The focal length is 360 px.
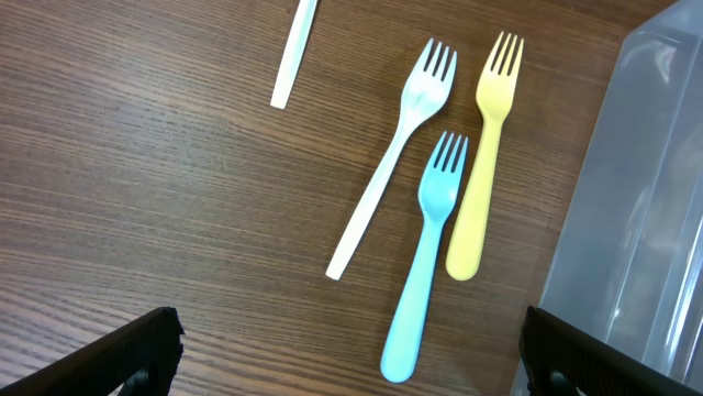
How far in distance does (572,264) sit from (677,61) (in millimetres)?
164

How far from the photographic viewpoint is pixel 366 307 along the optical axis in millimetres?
226

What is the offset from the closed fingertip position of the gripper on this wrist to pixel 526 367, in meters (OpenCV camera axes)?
(0.047, 0.011, -0.002)

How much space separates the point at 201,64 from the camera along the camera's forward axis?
0.22 metres

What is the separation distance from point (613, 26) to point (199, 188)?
0.996 feet

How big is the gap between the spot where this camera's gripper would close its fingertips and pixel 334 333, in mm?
138

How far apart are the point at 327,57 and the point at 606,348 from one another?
207 millimetres

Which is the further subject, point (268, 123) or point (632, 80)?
point (632, 80)

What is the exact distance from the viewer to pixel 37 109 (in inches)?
8.07

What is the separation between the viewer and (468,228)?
0.749 ft

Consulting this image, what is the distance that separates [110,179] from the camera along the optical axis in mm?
209

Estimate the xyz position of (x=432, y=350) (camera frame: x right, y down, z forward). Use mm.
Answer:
(52, 98, 230)

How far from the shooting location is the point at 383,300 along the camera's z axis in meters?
0.23

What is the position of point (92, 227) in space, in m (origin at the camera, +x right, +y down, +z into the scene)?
(-0.152, 0.017, 0.207)

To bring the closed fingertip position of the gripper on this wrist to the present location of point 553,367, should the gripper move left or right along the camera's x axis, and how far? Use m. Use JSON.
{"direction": "right", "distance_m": 0.047}

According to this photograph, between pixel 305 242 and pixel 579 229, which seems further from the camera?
pixel 579 229

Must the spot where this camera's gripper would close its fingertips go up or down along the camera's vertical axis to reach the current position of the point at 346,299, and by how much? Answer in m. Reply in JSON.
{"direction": "down", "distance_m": 0.030}

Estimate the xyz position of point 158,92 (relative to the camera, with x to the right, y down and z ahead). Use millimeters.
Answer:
(-116, -64, 213)

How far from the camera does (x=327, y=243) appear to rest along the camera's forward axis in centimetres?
22.4

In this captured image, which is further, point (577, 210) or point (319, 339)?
point (577, 210)

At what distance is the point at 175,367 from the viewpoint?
0.306 ft

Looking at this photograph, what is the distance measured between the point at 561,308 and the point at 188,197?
254 mm

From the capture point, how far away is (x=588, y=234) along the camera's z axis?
0.24 meters

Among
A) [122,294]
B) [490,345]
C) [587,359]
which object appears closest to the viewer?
[587,359]

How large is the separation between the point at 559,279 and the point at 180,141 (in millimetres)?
262

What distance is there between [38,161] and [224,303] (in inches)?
5.31

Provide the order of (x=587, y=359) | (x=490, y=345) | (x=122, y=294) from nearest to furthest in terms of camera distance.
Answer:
(x=587, y=359)
(x=122, y=294)
(x=490, y=345)
